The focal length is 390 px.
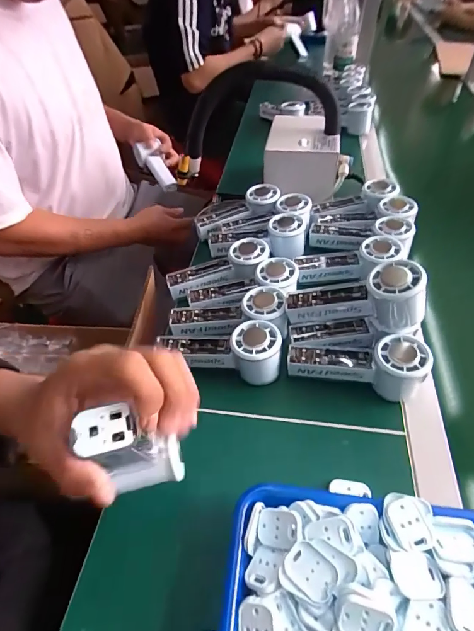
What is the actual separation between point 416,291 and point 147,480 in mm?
310

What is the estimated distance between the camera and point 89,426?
22.7 cm

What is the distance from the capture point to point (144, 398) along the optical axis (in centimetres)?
22.2

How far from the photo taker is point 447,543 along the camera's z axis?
0.319m

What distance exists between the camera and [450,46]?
4.057 ft

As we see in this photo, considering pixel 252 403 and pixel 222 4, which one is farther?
pixel 222 4

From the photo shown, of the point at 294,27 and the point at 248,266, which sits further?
the point at 294,27

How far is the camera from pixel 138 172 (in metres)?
1.008

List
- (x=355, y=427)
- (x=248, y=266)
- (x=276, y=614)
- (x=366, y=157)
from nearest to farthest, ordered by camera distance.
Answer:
(x=276, y=614) < (x=355, y=427) < (x=248, y=266) < (x=366, y=157)

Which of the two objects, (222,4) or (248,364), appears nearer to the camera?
(248,364)

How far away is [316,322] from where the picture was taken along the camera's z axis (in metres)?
0.463

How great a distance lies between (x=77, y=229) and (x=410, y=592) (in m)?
0.714

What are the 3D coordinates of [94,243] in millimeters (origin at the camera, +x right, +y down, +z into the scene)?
(-279, -142, 756)

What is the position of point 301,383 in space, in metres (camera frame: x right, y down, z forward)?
(0.076, 0.081, 0.456)

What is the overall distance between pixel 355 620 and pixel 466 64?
1495mm

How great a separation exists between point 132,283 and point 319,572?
0.670m

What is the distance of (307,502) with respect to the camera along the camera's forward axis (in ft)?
1.115

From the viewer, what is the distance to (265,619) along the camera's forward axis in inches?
11.24

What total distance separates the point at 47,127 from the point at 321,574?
791 mm

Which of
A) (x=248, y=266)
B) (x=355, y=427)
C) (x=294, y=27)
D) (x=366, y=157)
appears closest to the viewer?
(x=355, y=427)

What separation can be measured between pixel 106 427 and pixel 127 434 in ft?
0.042

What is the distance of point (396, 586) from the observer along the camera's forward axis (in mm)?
292

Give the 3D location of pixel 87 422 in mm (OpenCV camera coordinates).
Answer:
(-88, 63, 227)
